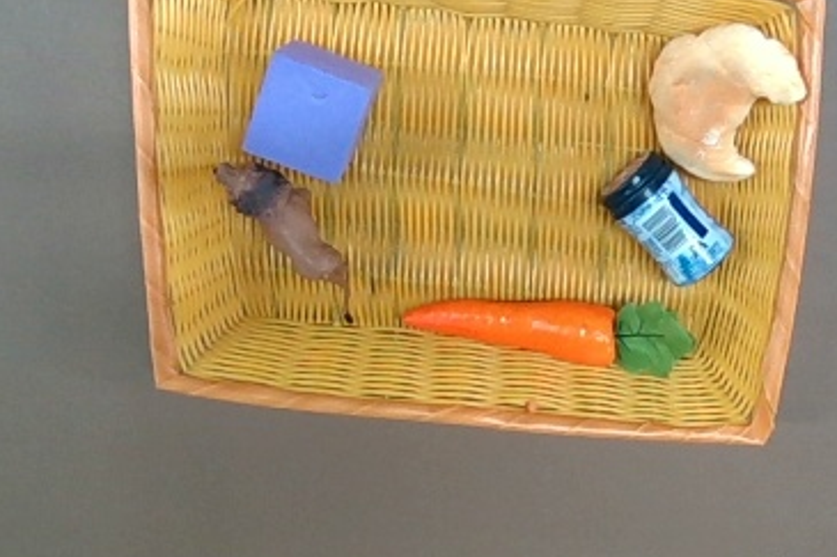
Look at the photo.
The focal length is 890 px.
From the camera's view, which side of the purple cube at <315, 97> should you push, left or right, to slide it toward the carrot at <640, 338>?

left

To start with the leftmost of the two items in the image, which should the arm pick up, the purple cube at <315, 97> or the carrot?

the purple cube

Reading the image line by line, starting at the top like a page of text, which of the carrot or the purple cube at <315, 97> comes earlier?

the purple cube

A caption banner slides in from one edge of the photo. From which edge, top or bottom, must it come to cover the purple cube at <315, 97> before the carrot?

top

